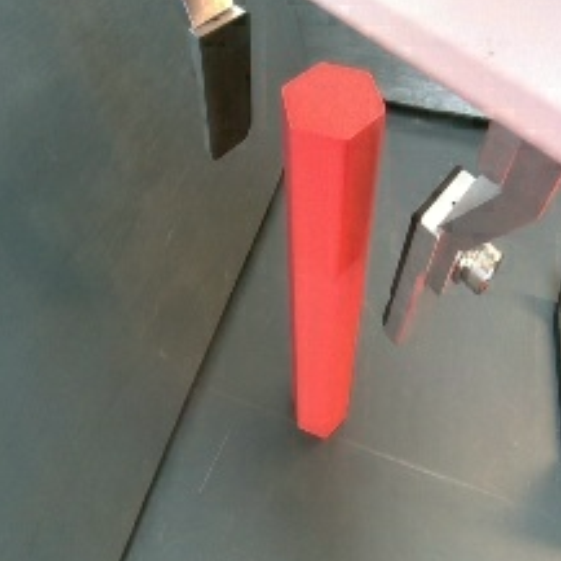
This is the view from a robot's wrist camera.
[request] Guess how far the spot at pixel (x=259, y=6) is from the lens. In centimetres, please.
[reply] 35.7
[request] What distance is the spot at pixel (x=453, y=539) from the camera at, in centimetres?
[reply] 20.0
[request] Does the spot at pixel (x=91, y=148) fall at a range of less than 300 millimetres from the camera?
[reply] yes
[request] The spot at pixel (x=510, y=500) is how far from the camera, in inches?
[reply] 8.2
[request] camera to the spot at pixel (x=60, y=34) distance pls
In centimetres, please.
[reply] 22.7
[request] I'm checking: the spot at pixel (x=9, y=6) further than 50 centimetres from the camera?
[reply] no
